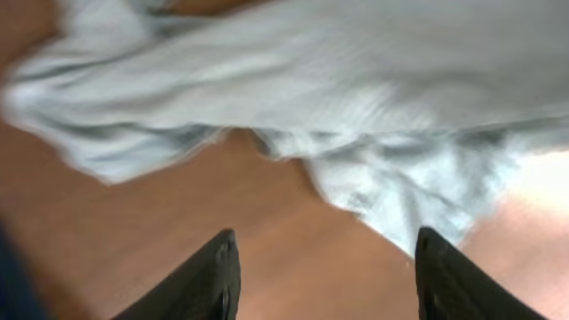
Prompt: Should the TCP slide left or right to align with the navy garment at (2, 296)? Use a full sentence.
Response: With the gripper as reference, the navy garment at (2, 296) sits to the left.

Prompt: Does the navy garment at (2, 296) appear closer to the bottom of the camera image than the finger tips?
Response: Yes.

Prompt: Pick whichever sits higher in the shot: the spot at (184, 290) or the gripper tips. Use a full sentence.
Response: The gripper tips are higher in the shot.

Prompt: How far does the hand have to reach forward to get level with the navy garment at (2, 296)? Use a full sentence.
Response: The approach depth from the fingertips to the navy garment at (2, 296) is about 10.4 cm.

